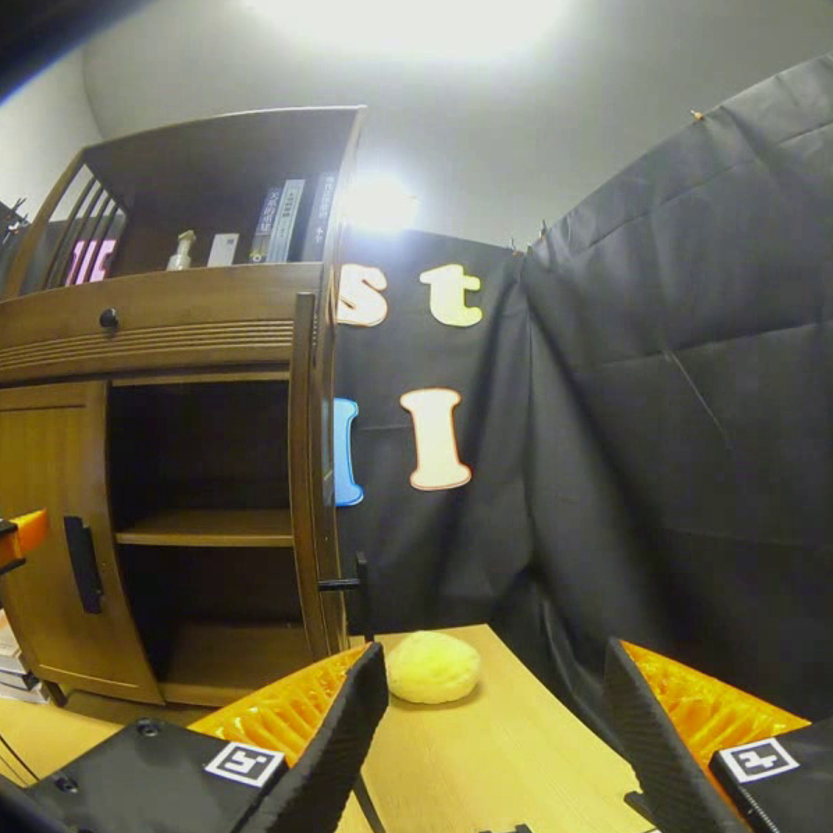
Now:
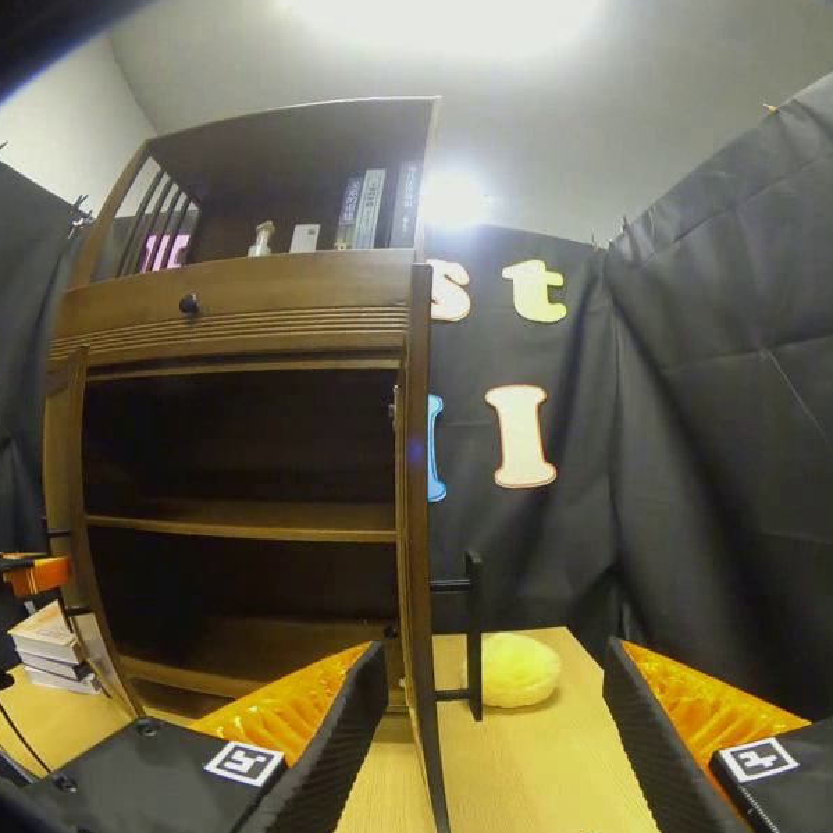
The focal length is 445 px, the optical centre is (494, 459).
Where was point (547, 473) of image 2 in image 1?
[461, 475]
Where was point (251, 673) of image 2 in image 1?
[184, 678]
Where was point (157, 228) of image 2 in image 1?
[86, 233]
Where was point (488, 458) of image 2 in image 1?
[404, 461]
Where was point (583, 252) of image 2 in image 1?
[502, 256]
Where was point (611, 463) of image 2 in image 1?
[525, 464]
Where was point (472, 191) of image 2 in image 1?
[399, 196]
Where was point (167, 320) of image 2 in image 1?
[88, 334]
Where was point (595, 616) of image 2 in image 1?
[517, 614]
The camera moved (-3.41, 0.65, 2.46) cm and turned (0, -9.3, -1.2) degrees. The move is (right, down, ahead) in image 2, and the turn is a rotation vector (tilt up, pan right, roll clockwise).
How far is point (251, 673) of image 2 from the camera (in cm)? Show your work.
In image 1: (184, 678)
Lens distortion: too large to triangulate
Depth ~ 50.9 cm
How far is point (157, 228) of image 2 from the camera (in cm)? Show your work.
In image 1: (86, 233)
Lens distortion: too large to triangulate
Depth ~ 59.6 cm
